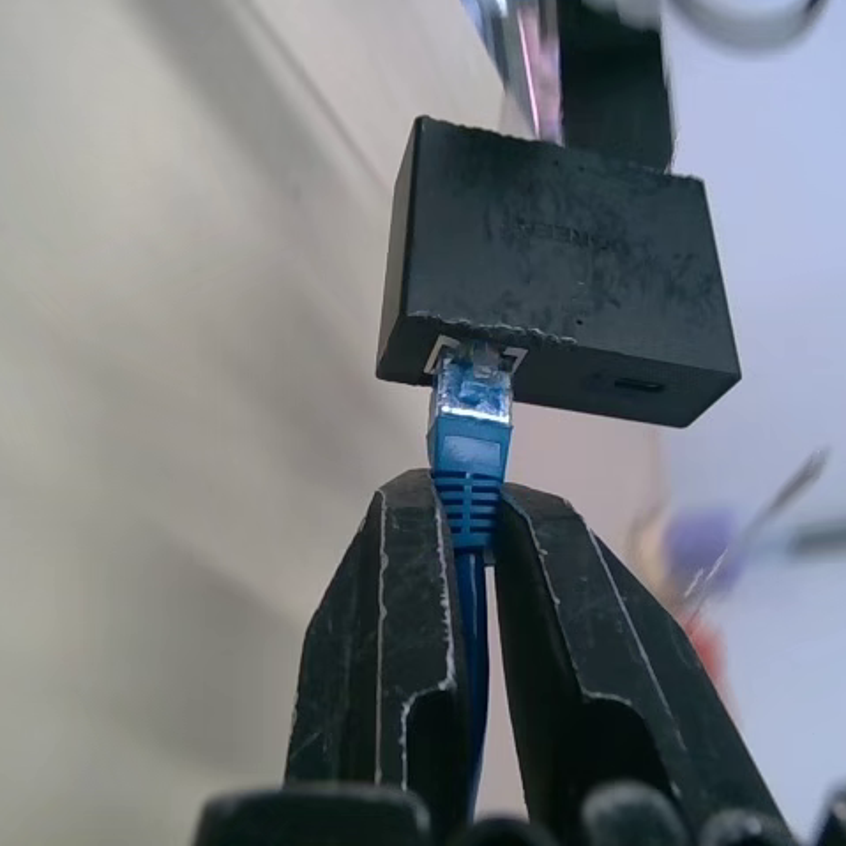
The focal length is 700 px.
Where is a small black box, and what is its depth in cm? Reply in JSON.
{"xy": [576, 258], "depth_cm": 11.3}
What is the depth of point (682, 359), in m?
0.110
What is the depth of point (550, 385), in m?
0.117
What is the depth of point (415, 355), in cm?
11.2
